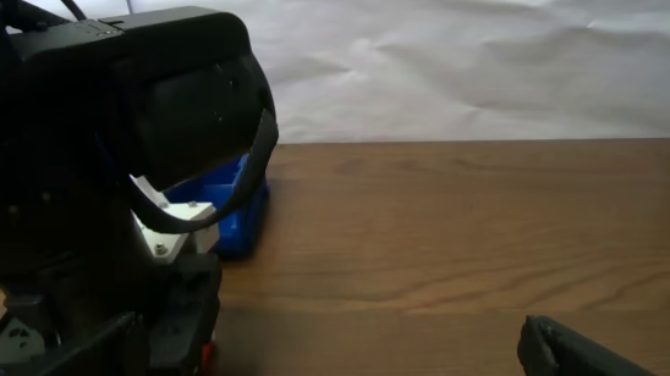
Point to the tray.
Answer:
(242, 214)

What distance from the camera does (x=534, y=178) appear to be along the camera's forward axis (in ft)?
1.641

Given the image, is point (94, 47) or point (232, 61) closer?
point (94, 47)

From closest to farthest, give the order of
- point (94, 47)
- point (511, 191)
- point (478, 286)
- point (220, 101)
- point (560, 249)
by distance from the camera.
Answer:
1. point (94, 47)
2. point (220, 101)
3. point (478, 286)
4. point (560, 249)
5. point (511, 191)

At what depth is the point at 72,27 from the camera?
0.452ft

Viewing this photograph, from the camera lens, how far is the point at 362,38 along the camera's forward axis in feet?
1.694

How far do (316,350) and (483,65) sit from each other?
0.429m

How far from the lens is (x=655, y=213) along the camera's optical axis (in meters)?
0.426

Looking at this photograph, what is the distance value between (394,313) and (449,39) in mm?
366

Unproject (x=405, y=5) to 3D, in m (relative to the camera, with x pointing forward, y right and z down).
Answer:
(0.496, 0.087, -0.226)

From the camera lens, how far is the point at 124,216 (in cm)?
16.6

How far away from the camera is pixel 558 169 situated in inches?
20.52

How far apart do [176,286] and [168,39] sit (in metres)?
0.120

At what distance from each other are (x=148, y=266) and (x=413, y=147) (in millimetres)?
464

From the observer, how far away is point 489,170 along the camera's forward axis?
1.717ft

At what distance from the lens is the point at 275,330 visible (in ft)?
0.999

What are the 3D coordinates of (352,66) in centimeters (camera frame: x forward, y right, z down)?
(53.4, 2.4, -16.1)

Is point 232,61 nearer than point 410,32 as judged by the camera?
Yes
